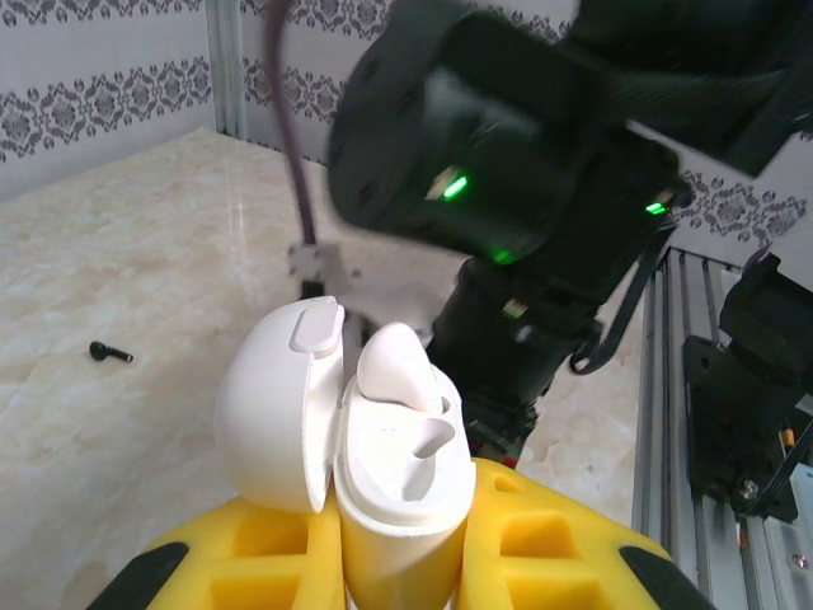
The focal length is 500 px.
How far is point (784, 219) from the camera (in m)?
0.611
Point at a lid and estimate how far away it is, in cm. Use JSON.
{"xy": [281, 388], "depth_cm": 6.5}
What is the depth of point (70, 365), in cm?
38.8
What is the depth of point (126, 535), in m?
0.293
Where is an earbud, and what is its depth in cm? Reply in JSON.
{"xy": [396, 374], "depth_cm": 8.4}
